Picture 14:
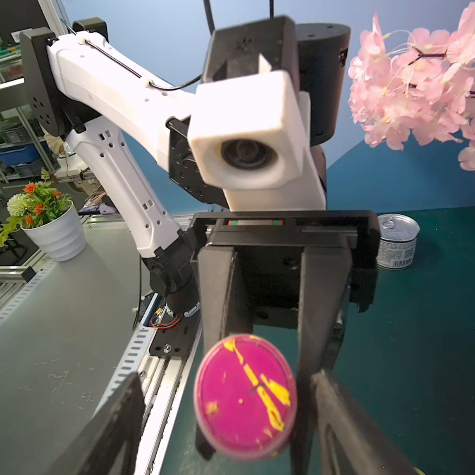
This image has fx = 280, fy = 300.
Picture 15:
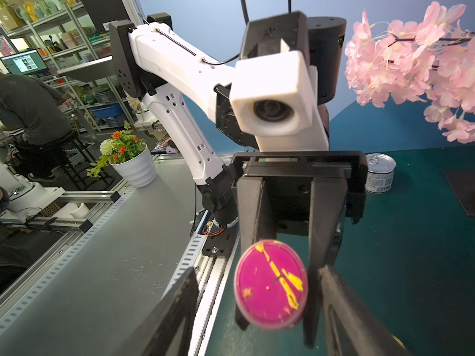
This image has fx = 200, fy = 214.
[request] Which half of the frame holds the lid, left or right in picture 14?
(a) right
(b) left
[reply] a
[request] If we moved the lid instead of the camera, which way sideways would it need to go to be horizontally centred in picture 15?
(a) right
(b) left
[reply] b
